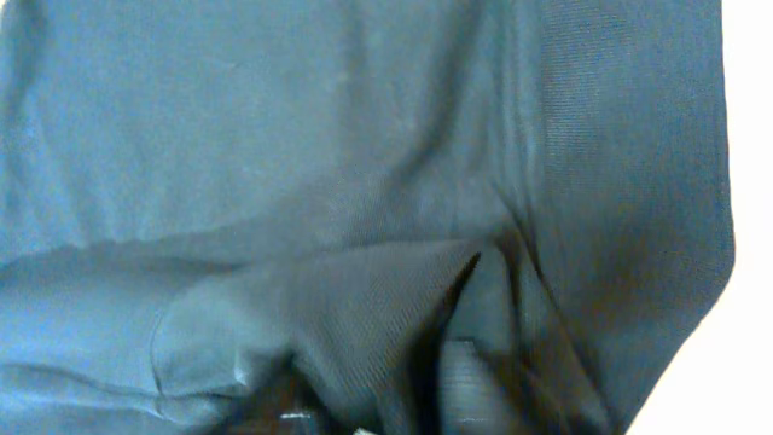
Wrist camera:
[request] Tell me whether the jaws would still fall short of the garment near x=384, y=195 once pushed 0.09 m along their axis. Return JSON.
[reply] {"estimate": false}
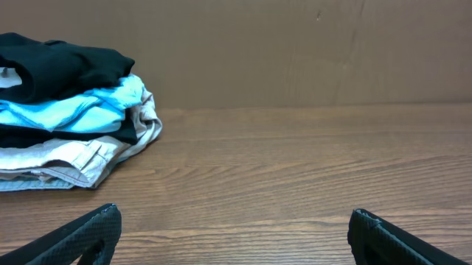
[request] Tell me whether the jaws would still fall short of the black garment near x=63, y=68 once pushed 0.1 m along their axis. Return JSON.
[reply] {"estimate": true}
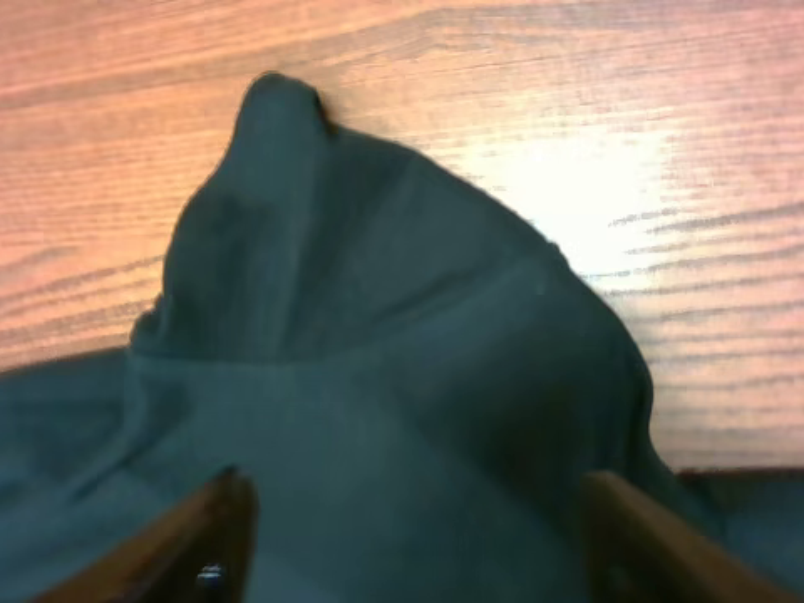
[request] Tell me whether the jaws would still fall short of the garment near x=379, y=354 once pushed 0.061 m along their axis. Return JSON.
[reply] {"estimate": true}
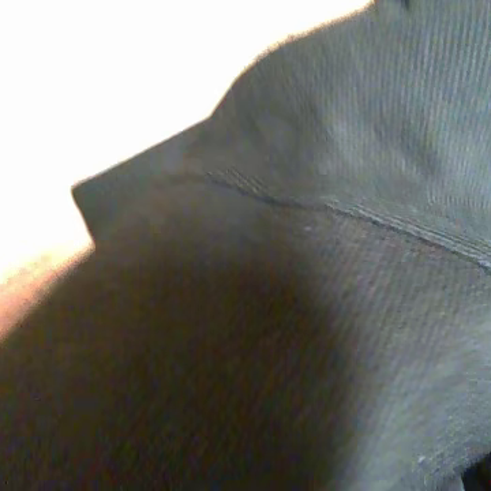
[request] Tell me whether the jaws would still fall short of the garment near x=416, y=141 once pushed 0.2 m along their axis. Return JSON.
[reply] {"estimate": false}
